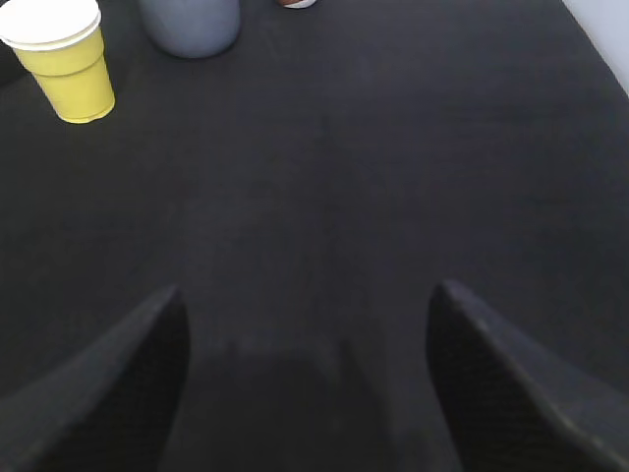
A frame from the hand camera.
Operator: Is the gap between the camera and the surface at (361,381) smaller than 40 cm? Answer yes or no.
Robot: yes
